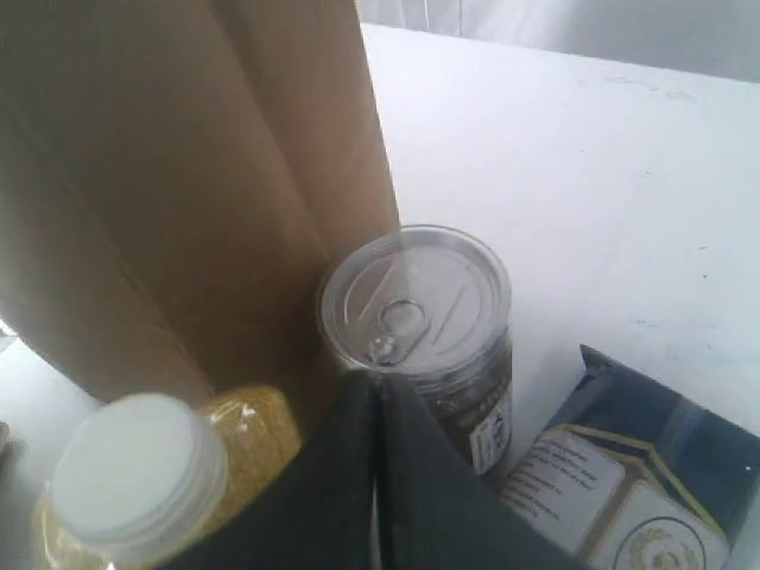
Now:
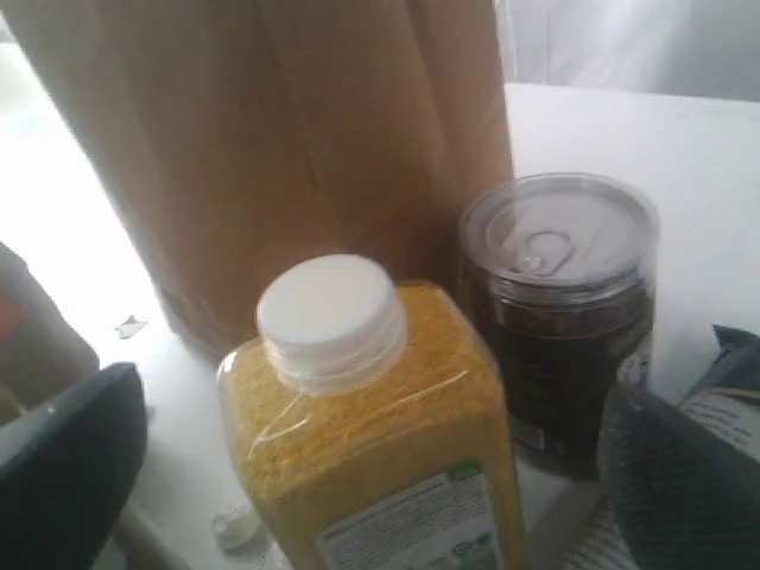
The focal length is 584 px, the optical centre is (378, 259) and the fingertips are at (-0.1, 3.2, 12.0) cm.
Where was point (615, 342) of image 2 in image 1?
[467, 416]
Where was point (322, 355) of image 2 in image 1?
[117, 539]
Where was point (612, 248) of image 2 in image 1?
[465, 326]
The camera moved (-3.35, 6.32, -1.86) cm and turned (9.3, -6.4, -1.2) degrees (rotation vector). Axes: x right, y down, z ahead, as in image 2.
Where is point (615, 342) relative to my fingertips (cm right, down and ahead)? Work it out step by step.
Same point in image 1: (467, 416)
Lens distortion: small
With the camera's turn undone = (467, 416) rotated by (-9.3, 6.4, 1.2) degrees = (538, 531)
Disparity in y = 531 − 342 = 189 px
Pixels from centre = 531 − 259 = 272 px
Depth = (focal length × move down − pixels from centre × move ahead) ÷ disparity = (584 × 6.32 − 272 × (-1.86)) ÷ 189 = (3690.88 − (-505.92)) ÷ 189 = 4196.8 ÷ 189 = 22.2 cm
Right of the camera = (x − centre x) × depth ÷ focal length = (615 − 378) × 22.2 ÷ 584 = 9.0 cm
Down from the camera = (y − centre y) × depth ÷ focal length = (342 − 259) × 22.2 ÷ 584 = 3.2 cm
Offset = (right, down, depth) − fingertips = (9.0, 3.2, 22.2) − (-0.1, 3.2, 12.0) = (9.1, 0.0, 10.2) cm
Between the fingers? no
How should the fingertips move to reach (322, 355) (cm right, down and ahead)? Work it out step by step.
Same point in image 1: (117, 539)
Lens distortion: small
With the camera's turn undone = (117, 539) rotated by (-9.3, 6.4, 1.2) degrees = (164, 645)
Disparity in y = 645 − 355 = 290 px
Pixels from centre = 645 − 259 = 386 px
Depth = (focal length × move down − pixels from centre × move ahead) ÷ disparity = (584 × 6.32 − 386 × (-1.86)) ÷ 290 = (3690.88 − (-717.96)) ÷ 290 = 4408.84 ÷ 290 = 15.2 cm
Right of the camera = (x − centre x) × depth ÷ focal length = (322 − 378) × 15.2 ÷ 584 = -1.5 cm
Down from the camera = (y − centre y) × depth ÷ focal length = (355 − 259) × 15.2 ÷ 584 = 2.5 cm
Offset = (right, down, depth) − fingertips = (-1.5, 2.5, 15.2) − (-0.1, 3.2, 12.0) = (-1.4, -0.7, 3.2) cm
Between the fingers? no
